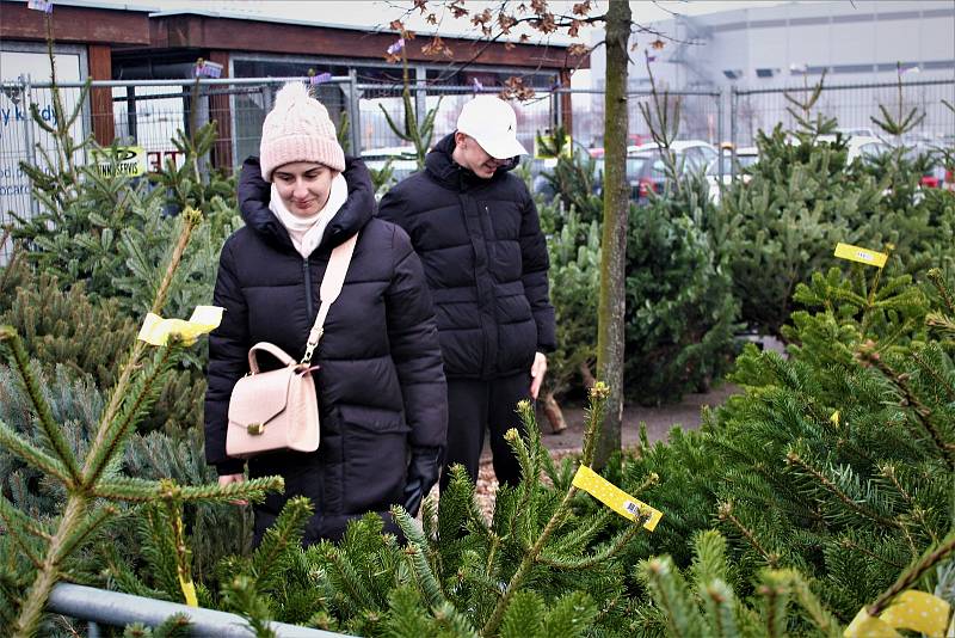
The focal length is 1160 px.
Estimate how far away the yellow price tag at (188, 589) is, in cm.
161.8
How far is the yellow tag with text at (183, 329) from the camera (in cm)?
180.7
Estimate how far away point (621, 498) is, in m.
2.064
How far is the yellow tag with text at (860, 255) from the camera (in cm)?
461.3
